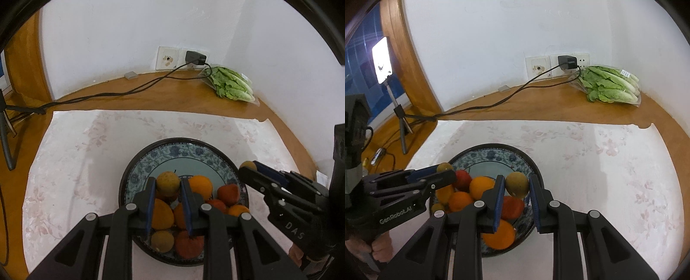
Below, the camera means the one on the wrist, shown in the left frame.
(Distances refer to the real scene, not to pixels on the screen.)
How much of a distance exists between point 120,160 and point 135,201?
10.8 cm

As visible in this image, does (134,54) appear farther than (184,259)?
Yes

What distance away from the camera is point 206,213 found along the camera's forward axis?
7.0 centimetres

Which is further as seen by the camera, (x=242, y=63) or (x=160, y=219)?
(x=242, y=63)

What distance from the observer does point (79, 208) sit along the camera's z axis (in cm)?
11.8

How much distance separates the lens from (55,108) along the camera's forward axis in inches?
8.62

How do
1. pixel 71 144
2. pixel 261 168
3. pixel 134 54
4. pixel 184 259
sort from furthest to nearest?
1. pixel 134 54
2. pixel 71 144
3. pixel 261 168
4. pixel 184 259

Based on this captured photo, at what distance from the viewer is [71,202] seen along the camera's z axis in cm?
11.8

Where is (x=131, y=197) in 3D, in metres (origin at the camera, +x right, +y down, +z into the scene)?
(-0.047, 0.067, 0.138)

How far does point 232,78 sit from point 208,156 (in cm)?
33.1

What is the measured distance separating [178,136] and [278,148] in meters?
0.295

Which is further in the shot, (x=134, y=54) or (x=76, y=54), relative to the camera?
(x=134, y=54)

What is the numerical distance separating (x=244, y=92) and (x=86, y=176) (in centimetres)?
48.5

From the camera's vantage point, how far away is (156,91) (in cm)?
32.5

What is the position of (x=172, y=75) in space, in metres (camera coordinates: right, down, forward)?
(0.003, -0.215, 0.409)

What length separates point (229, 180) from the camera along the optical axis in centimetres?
18.5

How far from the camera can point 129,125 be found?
0.229 metres

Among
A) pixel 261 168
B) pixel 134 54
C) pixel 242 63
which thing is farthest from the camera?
pixel 242 63

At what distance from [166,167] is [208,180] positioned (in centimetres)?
6.1

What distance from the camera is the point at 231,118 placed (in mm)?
315

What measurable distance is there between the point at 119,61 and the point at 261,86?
0.595m

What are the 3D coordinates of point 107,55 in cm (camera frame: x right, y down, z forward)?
(-16.7, -22.8, 27.1)

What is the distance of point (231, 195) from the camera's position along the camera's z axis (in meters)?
0.146
